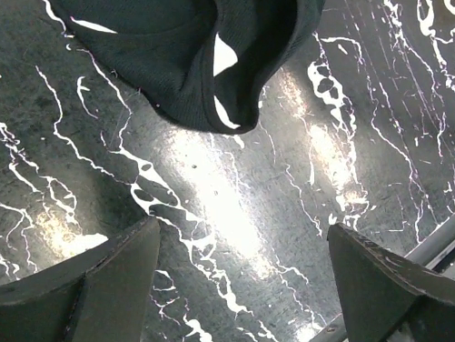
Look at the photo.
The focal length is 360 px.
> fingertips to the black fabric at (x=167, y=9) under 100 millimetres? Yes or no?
no
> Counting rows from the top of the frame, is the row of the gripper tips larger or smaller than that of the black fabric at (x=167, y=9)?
larger
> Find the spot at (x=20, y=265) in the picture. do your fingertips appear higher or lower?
higher
